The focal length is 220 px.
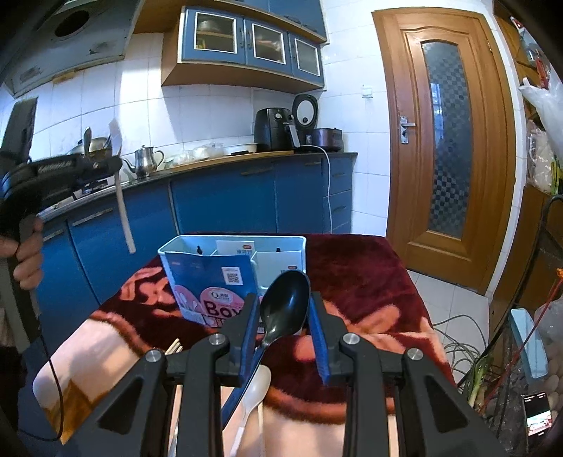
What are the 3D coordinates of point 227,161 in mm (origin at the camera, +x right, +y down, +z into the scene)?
(-201, -306, 741)

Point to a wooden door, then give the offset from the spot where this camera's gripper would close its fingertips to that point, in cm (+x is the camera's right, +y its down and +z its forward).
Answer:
[454, 140], offset (100.4, -64.1, 72.1)

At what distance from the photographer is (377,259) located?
1.335ft

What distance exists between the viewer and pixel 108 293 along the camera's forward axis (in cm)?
54.6

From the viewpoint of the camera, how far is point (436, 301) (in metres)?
1.032

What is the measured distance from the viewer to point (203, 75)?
85.2 centimetres

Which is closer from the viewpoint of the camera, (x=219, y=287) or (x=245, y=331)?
(x=245, y=331)

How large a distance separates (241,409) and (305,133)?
148.3 centimetres

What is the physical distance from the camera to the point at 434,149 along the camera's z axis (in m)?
0.963

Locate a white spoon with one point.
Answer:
(254,390)

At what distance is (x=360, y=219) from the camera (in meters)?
1.552

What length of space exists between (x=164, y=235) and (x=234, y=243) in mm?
507

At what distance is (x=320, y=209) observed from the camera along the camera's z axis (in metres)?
1.271

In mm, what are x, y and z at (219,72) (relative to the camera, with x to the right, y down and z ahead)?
(-338, -929, 858)

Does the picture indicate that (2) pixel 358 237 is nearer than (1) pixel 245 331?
No

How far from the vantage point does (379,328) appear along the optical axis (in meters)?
0.269

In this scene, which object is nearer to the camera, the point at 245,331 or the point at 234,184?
the point at 245,331

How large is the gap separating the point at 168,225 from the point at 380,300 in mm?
671

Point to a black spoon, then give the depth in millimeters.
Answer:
[285,306], 119 millimeters

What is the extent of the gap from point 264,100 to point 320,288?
58.73 inches
